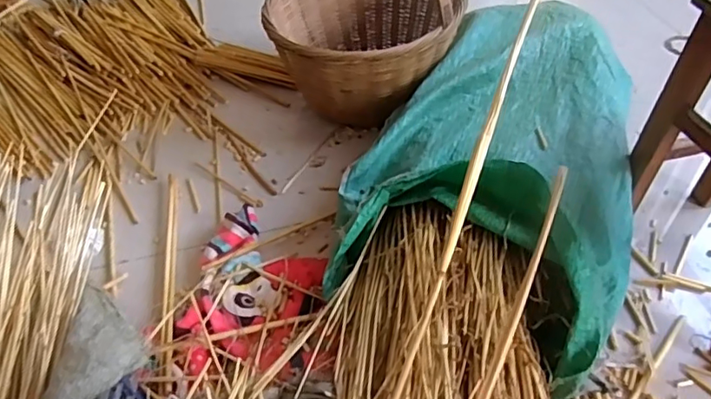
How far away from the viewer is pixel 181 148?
3.968 feet

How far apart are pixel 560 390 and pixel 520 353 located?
6.8cm

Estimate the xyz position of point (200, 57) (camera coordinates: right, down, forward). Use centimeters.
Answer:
(-40.3, -37.0, 140.7)

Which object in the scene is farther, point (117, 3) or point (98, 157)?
point (117, 3)

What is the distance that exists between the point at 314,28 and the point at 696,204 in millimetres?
913

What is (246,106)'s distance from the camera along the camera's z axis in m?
1.289

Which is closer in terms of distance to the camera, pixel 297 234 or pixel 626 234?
pixel 626 234

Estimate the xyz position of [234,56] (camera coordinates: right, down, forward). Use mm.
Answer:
(-314, -373, 1407)

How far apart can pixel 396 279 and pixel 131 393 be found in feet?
1.286

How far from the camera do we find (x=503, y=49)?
107.4cm

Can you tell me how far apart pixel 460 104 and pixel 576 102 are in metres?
0.208

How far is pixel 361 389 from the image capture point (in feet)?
2.362

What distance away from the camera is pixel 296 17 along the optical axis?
1.261 meters

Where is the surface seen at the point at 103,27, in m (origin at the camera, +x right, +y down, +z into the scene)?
(-0.704, -0.482, 1.509)

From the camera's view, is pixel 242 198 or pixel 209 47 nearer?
pixel 242 198

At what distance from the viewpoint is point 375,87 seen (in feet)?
3.441

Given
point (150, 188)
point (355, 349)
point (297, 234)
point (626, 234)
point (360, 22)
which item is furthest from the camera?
point (360, 22)

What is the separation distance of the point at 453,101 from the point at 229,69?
0.628 m

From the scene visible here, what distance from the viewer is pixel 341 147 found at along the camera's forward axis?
3.864 ft

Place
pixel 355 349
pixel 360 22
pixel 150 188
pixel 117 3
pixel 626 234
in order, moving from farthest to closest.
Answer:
pixel 117 3
pixel 360 22
pixel 150 188
pixel 626 234
pixel 355 349

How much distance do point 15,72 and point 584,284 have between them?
4.728 ft

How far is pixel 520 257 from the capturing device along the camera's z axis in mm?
791

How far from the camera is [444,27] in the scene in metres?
1.037
